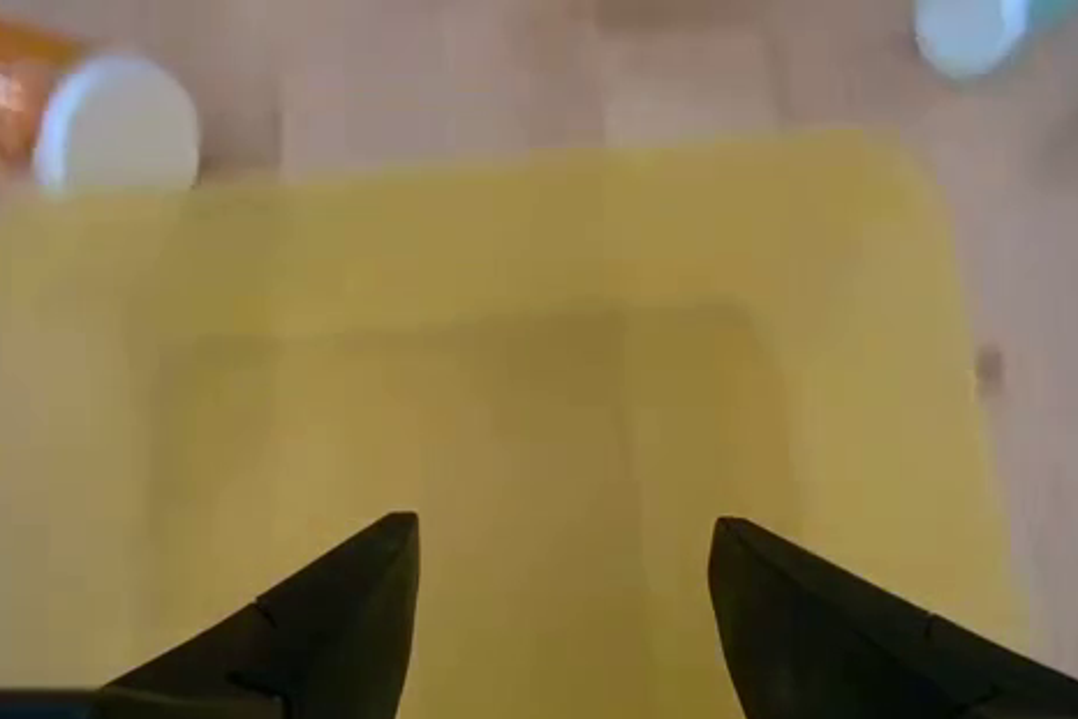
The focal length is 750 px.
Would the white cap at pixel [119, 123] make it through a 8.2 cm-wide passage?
yes
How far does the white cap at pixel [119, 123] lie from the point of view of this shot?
About 18.7 cm from the camera.
